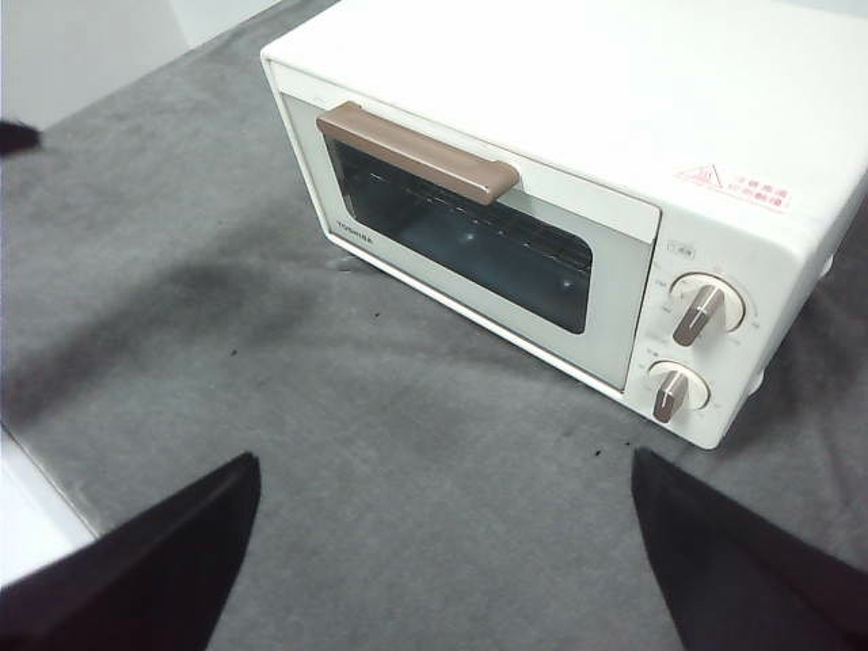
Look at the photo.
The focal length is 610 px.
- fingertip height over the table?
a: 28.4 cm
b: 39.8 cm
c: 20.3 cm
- a
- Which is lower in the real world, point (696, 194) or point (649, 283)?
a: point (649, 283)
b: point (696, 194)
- a
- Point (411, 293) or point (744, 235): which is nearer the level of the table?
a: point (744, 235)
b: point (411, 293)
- b
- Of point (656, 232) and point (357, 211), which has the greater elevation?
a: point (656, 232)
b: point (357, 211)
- a
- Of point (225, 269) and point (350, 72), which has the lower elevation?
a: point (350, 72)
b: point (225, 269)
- b
